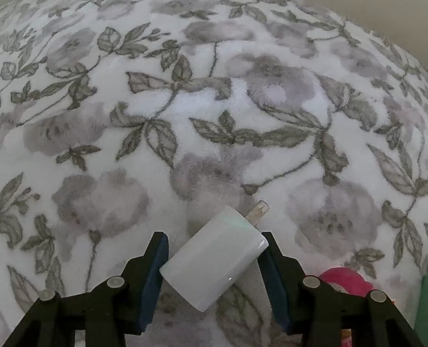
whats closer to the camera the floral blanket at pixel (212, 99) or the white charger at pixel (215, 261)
white charger

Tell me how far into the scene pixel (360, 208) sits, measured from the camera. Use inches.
5.6

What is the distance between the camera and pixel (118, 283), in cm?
7.2

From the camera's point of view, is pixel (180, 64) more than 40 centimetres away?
No.

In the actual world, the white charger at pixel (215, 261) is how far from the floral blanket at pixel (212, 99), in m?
0.113

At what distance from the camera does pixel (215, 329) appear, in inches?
4.5

